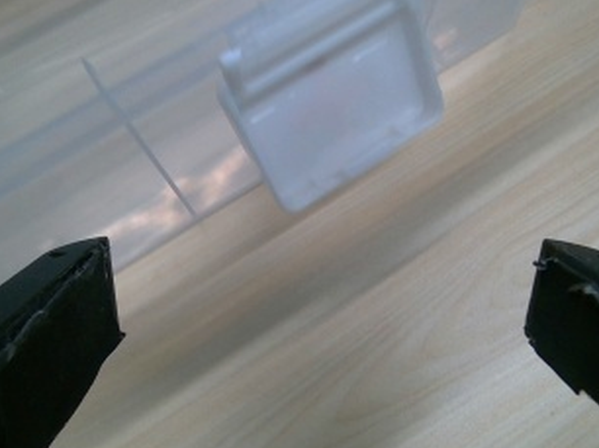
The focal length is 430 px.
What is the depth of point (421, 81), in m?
0.15
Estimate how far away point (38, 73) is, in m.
0.24
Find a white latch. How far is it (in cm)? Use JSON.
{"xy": [333, 100], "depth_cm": 13.9}
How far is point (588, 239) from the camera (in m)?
0.19
